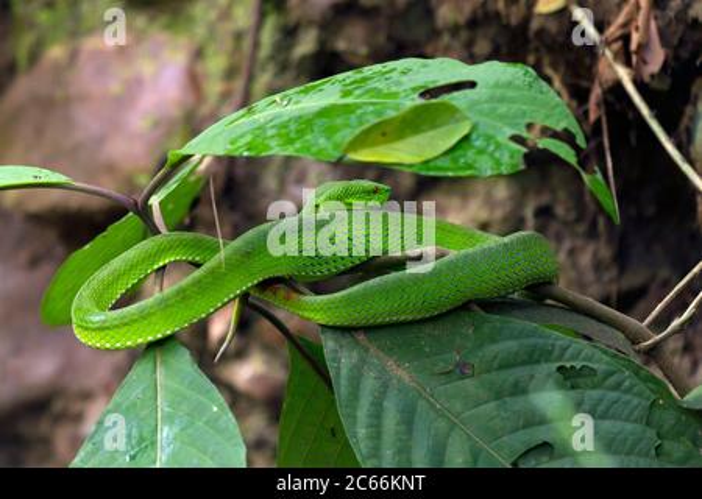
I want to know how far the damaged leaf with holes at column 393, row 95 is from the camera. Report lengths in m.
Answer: 0.606 m.
